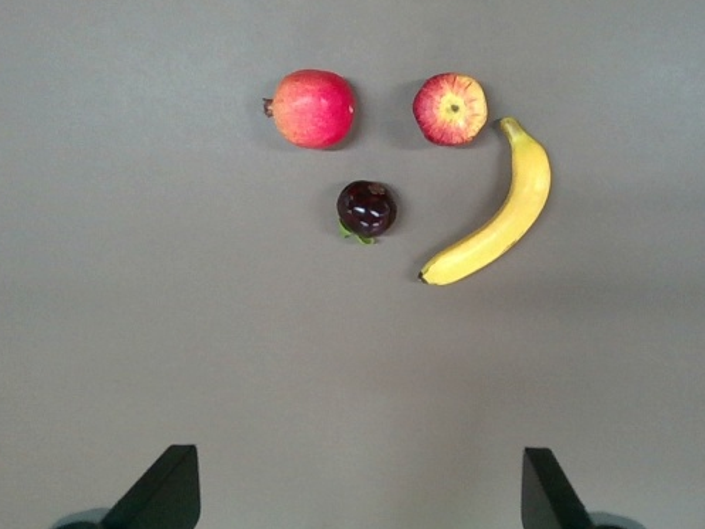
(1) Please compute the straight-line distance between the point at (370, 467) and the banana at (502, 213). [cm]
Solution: Approximately 35.0 cm.
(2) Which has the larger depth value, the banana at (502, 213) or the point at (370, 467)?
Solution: It's the point at (370, 467).
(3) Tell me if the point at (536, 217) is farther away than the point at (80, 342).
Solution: no
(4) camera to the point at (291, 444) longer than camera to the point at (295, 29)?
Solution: yes
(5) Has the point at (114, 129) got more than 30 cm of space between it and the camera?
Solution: yes
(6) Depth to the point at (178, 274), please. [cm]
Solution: 64.1 cm.
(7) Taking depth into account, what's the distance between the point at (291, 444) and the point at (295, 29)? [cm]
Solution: 47.4 cm
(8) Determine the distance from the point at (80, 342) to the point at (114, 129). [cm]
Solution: Estimated: 25.5 cm.
